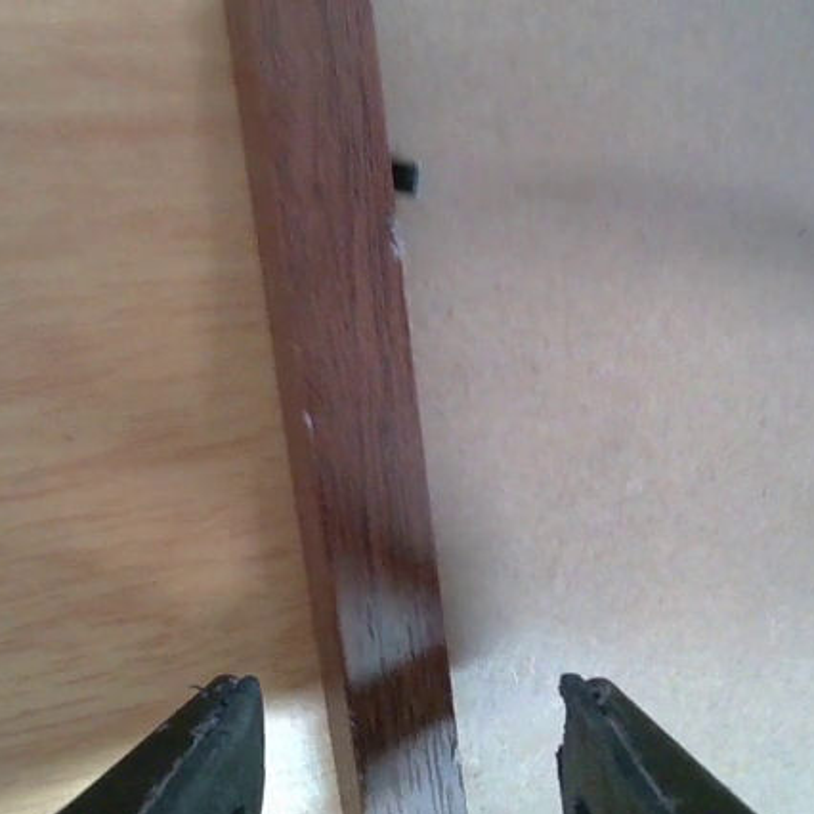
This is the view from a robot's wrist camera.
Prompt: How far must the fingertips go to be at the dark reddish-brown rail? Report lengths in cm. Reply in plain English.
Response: 8.3 cm, roughly.

